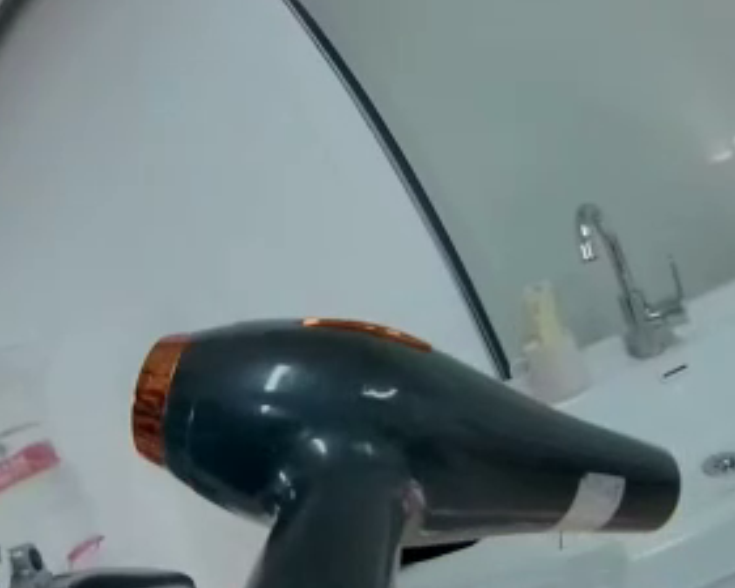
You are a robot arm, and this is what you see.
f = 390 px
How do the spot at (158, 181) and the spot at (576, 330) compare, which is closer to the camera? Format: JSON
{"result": "spot at (576, 330)"}
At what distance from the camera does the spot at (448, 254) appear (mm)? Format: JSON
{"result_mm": 765}
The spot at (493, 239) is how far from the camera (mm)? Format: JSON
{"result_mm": 817}
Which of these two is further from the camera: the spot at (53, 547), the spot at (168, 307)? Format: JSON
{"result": "spot at (168, 307)"}
